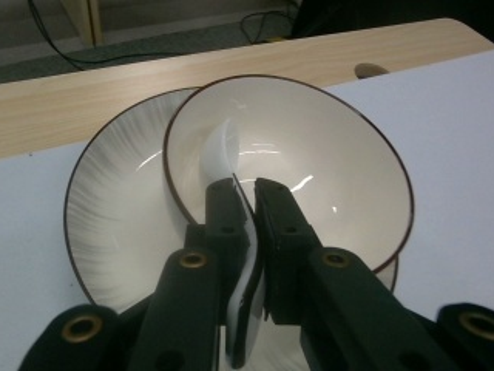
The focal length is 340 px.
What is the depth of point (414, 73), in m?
0.342
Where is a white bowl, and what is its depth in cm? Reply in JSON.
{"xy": [314, 147], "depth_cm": 18.7}
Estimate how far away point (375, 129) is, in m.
0.170
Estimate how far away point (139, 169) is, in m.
0.209
